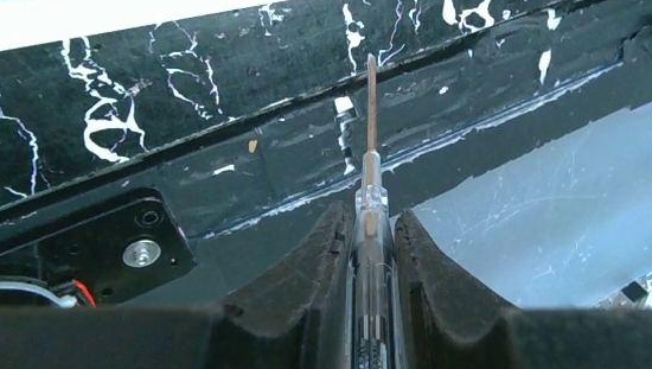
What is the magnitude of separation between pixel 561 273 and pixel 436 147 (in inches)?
13.49

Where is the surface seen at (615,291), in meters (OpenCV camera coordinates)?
(0.432, 0.160, 0.729)

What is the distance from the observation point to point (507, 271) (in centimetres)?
53.7

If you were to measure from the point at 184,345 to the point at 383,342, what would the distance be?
0.084m

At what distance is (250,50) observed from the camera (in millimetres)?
263

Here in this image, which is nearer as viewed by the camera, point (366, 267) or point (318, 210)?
point (366, 267)

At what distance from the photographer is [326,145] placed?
1.066 feet

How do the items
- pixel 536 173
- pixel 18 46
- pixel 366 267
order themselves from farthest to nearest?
pixel 536 173
pixel 18 46
pixel 366 267

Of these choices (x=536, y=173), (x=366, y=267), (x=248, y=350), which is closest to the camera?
(x=248, y=350)

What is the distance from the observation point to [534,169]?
0.437 metres

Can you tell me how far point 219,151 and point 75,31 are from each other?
102 millimetres

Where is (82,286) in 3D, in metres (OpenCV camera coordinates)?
(-0.139, 0.058, 0.315)

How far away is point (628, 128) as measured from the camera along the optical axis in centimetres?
46.5

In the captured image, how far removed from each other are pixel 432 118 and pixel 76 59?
21.6 centimetres

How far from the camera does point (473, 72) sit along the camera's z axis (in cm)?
34.0

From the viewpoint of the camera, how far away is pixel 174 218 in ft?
1.030

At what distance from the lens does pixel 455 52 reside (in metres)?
0.321

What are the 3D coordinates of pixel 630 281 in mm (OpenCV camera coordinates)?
(457, 147, 732)

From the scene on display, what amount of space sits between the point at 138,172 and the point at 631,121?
1.416 feet

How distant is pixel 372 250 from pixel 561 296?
2.029 feet

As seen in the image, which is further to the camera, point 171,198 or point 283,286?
point 171,198

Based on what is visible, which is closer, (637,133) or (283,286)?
(283,286)

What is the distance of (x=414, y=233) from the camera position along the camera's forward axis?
114 mm
